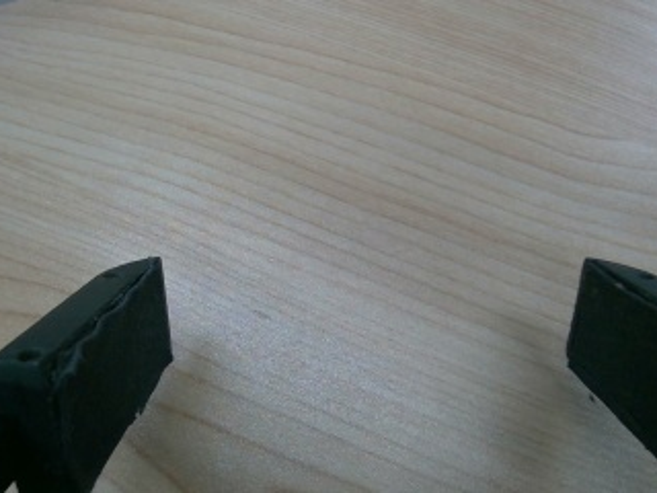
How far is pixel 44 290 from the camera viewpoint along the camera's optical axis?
0.112 metres

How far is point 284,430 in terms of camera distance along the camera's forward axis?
98 millimetres

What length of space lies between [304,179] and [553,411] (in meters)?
0.086

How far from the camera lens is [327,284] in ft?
0.374

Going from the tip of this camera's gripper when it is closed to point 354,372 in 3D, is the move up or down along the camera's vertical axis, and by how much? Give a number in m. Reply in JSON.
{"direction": "down", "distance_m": 0.023}

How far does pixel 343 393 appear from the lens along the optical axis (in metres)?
0.102

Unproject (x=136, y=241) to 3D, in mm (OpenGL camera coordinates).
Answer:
(-51, 1, -119)

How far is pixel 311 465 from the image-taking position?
0.311 feet

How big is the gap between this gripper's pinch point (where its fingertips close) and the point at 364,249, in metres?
0.008

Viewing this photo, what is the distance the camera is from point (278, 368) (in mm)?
104

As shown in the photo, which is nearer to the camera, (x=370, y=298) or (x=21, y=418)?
(x=21, y=418)

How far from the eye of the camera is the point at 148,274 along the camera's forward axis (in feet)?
0.252

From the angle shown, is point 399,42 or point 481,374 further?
point 399,42

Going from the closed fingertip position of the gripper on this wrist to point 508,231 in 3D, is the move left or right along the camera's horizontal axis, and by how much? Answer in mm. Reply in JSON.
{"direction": "right", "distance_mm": 40}

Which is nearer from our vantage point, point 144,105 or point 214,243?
point 214,243

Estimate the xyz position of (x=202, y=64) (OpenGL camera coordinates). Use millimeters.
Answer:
(-43, 62, -151)

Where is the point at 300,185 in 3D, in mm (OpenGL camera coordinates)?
(-8, 17, -128)

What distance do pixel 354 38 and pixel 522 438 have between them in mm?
135

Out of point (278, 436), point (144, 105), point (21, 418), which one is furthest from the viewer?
point (144, 105)

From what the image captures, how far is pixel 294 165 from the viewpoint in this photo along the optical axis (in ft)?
0.430

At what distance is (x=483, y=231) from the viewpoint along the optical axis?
4.77 inches

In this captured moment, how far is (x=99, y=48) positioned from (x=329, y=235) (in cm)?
10.9

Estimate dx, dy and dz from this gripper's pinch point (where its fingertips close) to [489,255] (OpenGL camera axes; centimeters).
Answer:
(3.3, 0.4, -0.5)

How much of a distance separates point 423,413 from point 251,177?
3.06 inches

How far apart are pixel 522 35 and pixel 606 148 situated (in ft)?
0.176

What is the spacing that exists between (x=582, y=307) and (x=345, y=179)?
7.0cm

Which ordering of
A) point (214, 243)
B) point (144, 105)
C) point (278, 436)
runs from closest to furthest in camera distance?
point (278, 436), point (214, 243), point (144, 105)
